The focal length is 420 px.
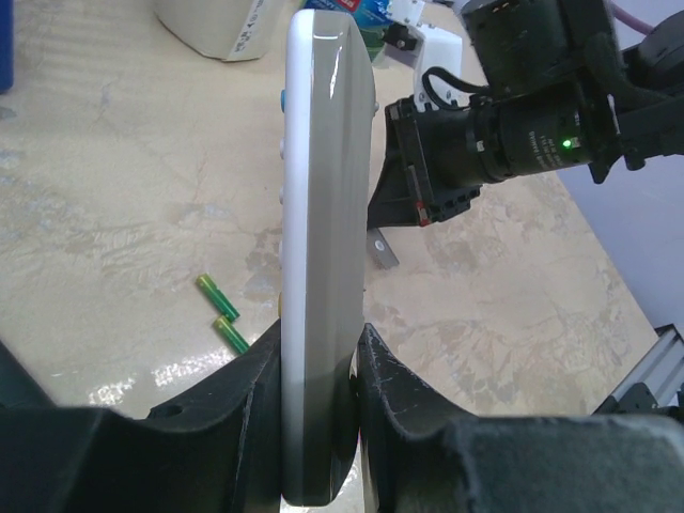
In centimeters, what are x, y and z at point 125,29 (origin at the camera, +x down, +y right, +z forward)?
(-22.0, -21.3, 39.3)

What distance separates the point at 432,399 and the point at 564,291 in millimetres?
574

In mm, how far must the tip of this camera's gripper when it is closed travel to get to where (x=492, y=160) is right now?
195

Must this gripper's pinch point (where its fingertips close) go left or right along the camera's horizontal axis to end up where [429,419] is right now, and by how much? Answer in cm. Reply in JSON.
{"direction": "right", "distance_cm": 2.1}

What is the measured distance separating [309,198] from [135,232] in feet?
0.884

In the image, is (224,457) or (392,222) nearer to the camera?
(224,457)

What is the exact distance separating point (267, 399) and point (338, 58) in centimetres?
7.6

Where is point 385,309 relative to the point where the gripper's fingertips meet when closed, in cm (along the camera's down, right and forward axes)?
(2.4, 4.3, 25.7)

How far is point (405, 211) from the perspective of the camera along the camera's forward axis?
36.4cm

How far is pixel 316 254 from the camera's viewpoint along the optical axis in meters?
0.097

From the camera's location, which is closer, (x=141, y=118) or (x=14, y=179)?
(x=14, y=179)

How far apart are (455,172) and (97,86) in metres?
0.309

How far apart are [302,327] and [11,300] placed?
257mm

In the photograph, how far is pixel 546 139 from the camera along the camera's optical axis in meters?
0.255

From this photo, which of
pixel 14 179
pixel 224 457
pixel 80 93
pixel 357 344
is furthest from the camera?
pixel 80 93

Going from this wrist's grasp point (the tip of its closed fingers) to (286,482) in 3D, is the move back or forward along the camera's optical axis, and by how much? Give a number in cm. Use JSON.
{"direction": "back", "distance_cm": 4.6}

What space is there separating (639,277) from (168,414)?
2.656 ft

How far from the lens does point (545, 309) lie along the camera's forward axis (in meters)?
0.539

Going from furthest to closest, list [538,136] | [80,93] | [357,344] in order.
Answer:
[80,93] > [538,136] > [357,344]

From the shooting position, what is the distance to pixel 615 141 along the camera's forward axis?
24.7 centimetres

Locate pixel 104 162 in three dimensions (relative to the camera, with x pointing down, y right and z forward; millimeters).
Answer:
(-77, -194, 327)

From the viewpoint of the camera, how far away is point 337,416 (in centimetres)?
10.5

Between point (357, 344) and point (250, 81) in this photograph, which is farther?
point (250, 81)

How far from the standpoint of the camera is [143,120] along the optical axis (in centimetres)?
36.1

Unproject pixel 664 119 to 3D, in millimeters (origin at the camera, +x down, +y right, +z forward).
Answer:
(-73, 163, 213)

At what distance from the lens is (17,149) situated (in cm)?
29.9

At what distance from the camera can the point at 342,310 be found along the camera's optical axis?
10.5 cm
